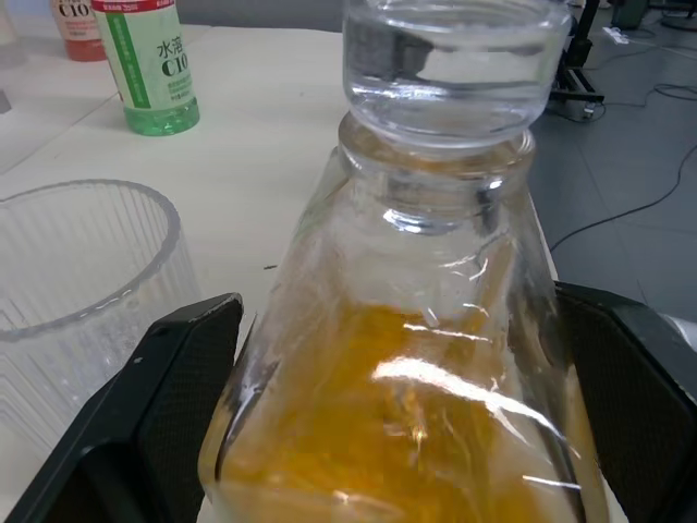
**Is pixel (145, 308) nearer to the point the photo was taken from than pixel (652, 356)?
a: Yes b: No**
b

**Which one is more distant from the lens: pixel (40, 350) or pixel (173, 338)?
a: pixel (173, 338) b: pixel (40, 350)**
b

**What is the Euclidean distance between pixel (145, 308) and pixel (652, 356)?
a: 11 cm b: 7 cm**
a

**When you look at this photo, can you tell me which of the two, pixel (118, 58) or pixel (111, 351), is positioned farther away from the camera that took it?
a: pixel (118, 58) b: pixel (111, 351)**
a

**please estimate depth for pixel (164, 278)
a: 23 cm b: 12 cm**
b

